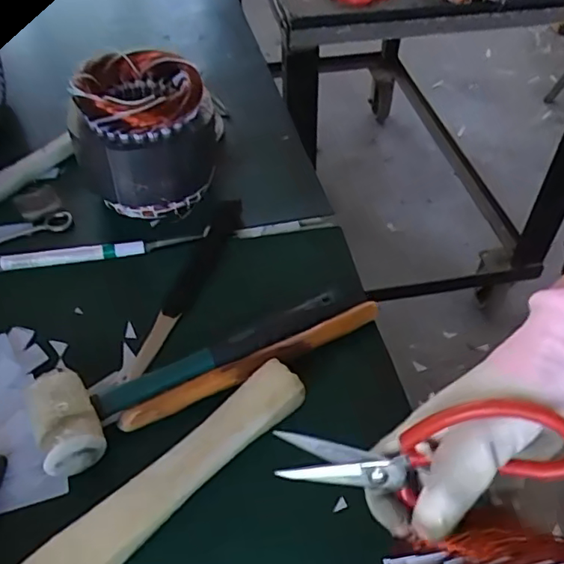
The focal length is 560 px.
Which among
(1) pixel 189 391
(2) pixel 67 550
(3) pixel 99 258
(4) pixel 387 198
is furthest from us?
(4) pixel 387 198

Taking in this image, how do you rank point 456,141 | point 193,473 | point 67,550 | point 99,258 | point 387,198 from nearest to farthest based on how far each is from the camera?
point 67,550, point 193,473, point 99,258, point 387,198, point 456,141

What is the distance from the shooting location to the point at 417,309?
1.39 meters

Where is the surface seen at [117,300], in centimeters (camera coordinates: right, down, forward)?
(-15.8, 1.8, 54.3)

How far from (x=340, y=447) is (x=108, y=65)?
0.45 m

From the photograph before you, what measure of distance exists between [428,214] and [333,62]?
0.56m

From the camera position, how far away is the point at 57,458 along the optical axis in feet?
1.33

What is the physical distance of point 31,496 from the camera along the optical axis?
42.2cm

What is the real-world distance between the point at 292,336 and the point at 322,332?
28mm

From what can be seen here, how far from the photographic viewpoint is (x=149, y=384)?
1.509ft

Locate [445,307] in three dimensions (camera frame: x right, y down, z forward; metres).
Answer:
(0.403, 0.064, 1.393)

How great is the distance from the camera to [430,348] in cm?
135.2

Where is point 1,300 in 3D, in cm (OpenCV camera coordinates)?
(-26.0, 1.7, 52.5)

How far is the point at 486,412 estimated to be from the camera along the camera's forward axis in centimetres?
27.3

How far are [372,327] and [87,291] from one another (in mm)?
274

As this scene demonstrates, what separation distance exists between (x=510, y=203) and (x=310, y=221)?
1.40m

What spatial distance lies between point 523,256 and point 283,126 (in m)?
0.77

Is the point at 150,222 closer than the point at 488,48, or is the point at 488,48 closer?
the point at 150,222

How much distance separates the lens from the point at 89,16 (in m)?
1.07

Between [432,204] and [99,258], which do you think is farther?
[432,204]

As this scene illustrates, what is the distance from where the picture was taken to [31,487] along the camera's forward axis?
42.6 cm

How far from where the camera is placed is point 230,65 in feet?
2.72

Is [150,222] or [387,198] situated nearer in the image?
[150,222]
